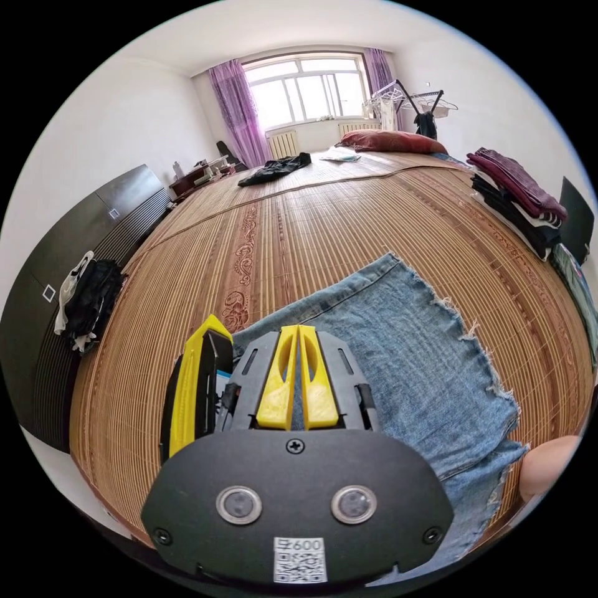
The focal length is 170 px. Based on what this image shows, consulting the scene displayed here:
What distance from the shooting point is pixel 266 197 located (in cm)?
61.6

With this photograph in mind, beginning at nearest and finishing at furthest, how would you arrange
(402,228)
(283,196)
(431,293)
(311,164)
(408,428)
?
(408,428) < (431,293) < (402,228) < (283,196) < (311,164)

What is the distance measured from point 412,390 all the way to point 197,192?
193.5 centimetres

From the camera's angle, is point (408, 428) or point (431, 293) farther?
point (431, 293)

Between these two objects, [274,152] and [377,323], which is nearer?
[377,323]

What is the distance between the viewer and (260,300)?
1.058 ft

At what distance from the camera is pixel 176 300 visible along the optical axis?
0.388 metres

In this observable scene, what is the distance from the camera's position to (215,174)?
5.430 ft

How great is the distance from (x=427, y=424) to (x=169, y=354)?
452mm

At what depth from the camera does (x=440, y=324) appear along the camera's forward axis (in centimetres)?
21.4

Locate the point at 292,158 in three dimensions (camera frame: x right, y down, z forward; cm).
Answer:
(-4.8, -108.1, 102.1)

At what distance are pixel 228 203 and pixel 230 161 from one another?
3.687 metres

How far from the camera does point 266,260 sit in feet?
1.261

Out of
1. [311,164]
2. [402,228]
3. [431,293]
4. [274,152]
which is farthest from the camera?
[274,152]

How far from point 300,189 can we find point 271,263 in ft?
1.400

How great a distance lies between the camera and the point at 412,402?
0.169 metres

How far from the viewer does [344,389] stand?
2.59 inches

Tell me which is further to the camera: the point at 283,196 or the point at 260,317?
the point at 283,196

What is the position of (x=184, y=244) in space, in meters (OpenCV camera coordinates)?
(-0.442, -0.234, 0.563)

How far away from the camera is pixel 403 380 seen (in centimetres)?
18.9

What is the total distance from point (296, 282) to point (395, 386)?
24.0cm

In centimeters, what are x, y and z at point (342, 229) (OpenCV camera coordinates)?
(10.7, -18.4, 39.4)

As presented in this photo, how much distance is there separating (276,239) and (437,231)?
0.415m
